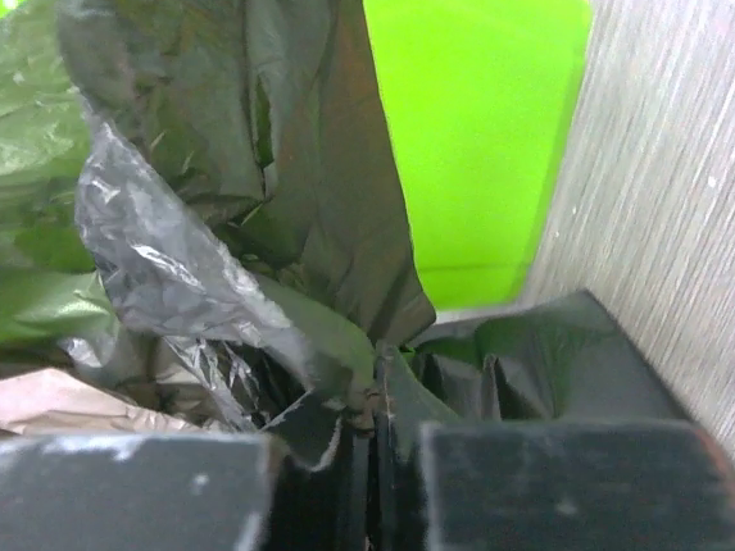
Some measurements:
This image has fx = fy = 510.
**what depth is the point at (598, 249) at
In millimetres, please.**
325 millimetres

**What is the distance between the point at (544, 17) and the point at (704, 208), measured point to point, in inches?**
6.1 inches

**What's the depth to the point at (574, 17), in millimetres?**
331 millimetres

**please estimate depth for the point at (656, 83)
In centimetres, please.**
29.0 centimetres

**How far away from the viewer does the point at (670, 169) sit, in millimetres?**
283 millimetres

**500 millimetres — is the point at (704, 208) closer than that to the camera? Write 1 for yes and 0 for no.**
1

